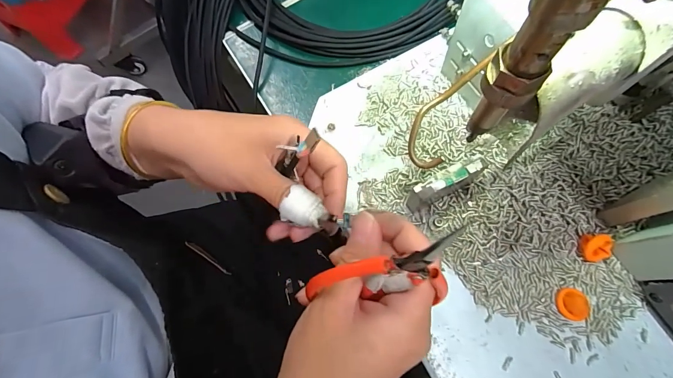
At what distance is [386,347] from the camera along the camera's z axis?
15.0 cm

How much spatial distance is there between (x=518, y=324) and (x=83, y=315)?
0.27 metres

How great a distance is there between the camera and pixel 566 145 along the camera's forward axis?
0.820 feet

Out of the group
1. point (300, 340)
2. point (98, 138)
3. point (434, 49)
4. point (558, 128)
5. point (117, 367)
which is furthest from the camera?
point (434, 49)

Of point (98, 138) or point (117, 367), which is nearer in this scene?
point (117, 367)

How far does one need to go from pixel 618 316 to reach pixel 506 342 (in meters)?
0.07

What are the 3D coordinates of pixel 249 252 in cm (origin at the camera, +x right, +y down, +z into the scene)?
(-11.0, 8.1, 42.6)

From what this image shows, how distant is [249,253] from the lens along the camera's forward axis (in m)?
0.43

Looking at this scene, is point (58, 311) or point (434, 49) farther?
point (434, 49)

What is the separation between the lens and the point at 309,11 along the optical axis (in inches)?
13.52

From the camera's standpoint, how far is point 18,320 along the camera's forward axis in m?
0.17

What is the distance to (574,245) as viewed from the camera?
0.23 meters

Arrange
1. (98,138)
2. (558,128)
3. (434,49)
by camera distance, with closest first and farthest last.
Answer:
(98,138) < (558,128) < (434,49)

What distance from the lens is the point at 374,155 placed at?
0.864 ft

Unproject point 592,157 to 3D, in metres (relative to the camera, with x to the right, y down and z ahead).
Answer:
(0.189, -0.023, 0.247)

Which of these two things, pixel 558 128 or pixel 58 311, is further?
pixel 558 128

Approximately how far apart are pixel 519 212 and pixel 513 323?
0.245 feet

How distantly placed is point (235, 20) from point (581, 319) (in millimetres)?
377

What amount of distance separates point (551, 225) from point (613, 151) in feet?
0.26

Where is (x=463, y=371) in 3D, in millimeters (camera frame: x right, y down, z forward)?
(81, 117, 214)

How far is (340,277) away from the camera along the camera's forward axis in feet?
0.51

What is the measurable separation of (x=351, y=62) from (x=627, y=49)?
210 millimetres

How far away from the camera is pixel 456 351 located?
218 mm
